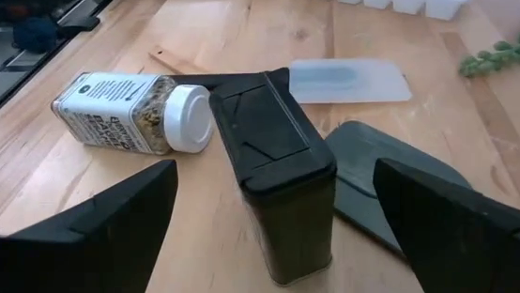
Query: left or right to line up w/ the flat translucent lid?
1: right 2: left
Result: 1
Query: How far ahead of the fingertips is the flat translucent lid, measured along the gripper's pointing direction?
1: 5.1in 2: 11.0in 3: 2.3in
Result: 1
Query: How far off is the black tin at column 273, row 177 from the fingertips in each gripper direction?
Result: 0.1in left, then 0.3in up, then 0.5in back
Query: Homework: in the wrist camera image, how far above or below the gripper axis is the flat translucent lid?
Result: 0.2in up
